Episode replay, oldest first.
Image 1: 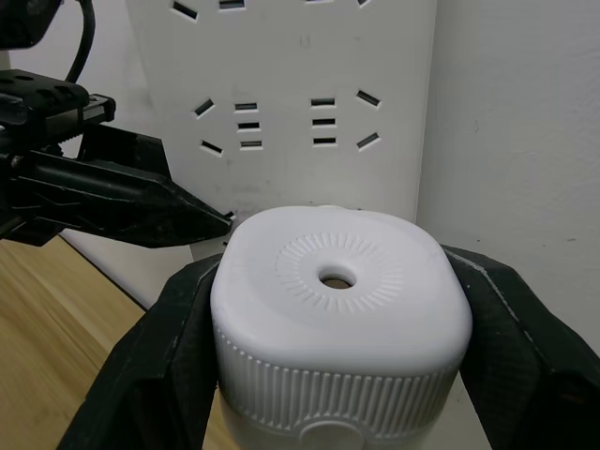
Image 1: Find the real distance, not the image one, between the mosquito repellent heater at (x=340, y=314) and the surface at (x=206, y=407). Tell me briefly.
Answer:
About 34 millimeters, straight-line.
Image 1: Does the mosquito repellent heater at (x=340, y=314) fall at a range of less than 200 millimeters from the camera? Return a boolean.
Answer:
True
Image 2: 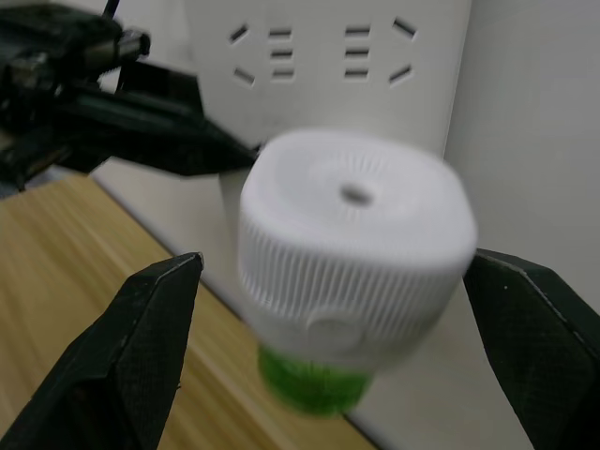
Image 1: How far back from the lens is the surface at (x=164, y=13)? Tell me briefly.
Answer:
96 millimeters or so.
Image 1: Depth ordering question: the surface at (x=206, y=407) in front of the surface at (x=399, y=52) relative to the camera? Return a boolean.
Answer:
True
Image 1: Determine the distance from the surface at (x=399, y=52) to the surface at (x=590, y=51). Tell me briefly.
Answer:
About 60 millimeters, straight-line.
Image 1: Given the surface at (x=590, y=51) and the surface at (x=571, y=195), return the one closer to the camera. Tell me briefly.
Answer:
The surface at (x=590, y=51) is closest.
